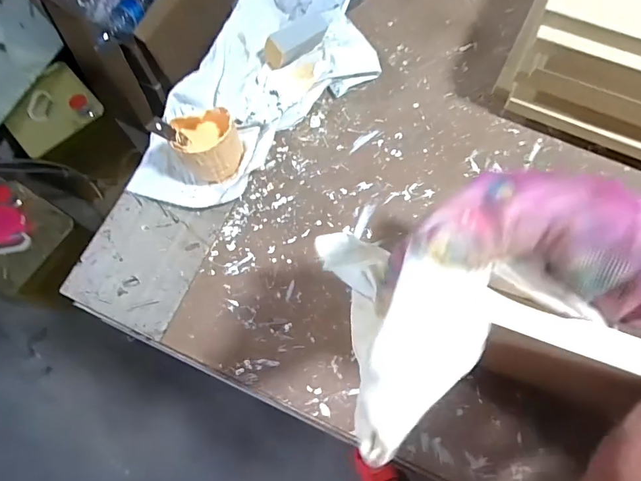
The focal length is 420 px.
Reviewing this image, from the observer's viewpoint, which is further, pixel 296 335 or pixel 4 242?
pixel 4 242

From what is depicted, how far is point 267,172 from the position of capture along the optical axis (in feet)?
1.40

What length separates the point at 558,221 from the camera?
0.502 feet

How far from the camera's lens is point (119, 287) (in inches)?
15.38

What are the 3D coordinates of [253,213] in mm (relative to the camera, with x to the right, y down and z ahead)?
(-66, -27, 413)

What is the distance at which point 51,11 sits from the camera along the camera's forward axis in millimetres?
1127

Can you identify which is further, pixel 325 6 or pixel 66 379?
pixel 66 379

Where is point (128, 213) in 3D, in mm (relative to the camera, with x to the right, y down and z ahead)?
(-193, -27, 415)

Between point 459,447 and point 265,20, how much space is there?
468 mm

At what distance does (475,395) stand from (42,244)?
1113mm

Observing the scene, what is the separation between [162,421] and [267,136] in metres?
1.12

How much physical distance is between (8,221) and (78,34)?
566 millimetres

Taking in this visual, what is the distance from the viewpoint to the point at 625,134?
0.40 metres

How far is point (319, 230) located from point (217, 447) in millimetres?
1104

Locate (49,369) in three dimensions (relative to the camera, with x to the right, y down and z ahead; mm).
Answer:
(-818, 390, 1244)

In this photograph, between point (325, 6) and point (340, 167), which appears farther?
point (325, 6)

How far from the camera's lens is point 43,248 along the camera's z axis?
106.4cm

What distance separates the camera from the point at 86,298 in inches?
15.23

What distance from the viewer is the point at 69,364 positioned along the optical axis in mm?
1279

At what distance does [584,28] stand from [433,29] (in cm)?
18.4

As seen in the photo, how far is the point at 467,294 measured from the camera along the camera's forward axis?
0.574 feet

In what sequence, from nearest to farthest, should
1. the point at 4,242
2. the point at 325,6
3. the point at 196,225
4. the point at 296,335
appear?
the point at 296,335 < the point at 196,225 < the point at 325,6 < the point at 4,242

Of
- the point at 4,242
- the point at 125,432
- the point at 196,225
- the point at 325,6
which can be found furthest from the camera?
the point at 125,432
